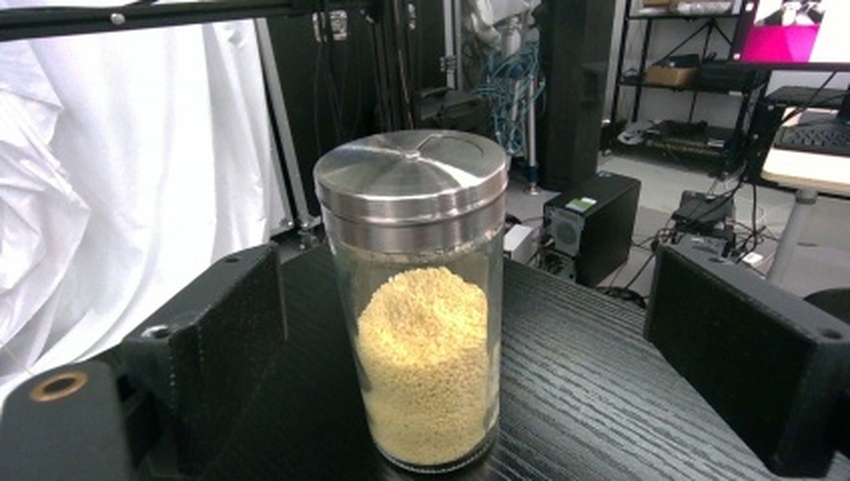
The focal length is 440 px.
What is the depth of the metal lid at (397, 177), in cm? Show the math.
Actual span: about 4.6 cm
Endpoints: (315, 183), (505, 171)
Apparent span = sqrt((505 - 315)^2 + (183 - 171)^2) = 190 px
Depth = focal length * actual span / apparent span = 440 * 4.6 / 190 = 10.7 cm
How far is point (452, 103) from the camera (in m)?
1.889
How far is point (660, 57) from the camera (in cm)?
273.5
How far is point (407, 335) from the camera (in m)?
0.115
